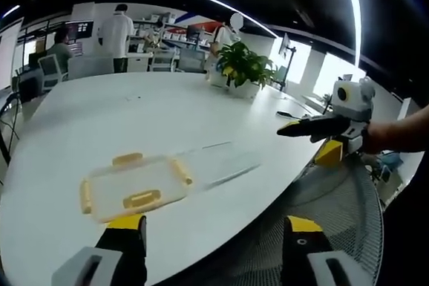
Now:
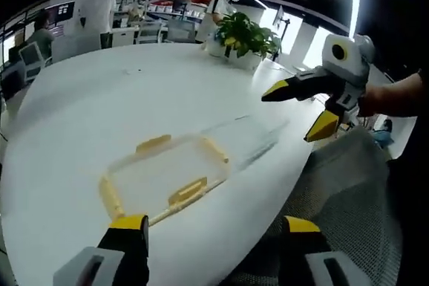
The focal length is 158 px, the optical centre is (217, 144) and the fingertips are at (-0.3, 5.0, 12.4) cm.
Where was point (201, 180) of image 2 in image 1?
[152, 192]
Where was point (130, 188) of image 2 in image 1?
[101, 191]
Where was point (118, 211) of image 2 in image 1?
[87, 205]
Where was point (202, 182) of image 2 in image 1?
[154, 194]
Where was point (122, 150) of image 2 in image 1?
[105, 161]
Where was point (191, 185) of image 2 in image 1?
[143, 194]
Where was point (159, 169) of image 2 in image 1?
[129, 180]
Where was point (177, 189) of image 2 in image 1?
[130, 195]
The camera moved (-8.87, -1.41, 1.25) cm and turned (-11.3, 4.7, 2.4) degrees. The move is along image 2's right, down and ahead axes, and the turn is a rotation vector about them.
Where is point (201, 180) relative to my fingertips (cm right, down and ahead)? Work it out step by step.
In image 1: (152, 192)
Lens distortion: too large to triangulate
Estimated depth: about 19.6 cm
Right of the camera: about -2.1 cm
Down from the camera: about 4.6 cm
Offset = (right, down, depth) - fingertips = (-2.1, 4.6, 19.6) - (-0.3, 5.0, 12.4) = (-1.8, -0.4, 7.2) cm
Between the fingers? no
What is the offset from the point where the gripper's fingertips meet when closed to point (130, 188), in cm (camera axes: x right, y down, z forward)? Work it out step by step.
In image 1: (101, 191)
Lens distortion: too large to triangulate
Estimated depth: about 19.0 cm
Right of the camera: about -12.3 cm
Down from the camera: about 6.1 cm
Offset = (right, down, depth) - fingertips = (-12.3, 6.1, 19.0) - (-0.3, 5.0, 12.4) = (-12.0, 1.1, 6.6) cm
Between the fingers? no
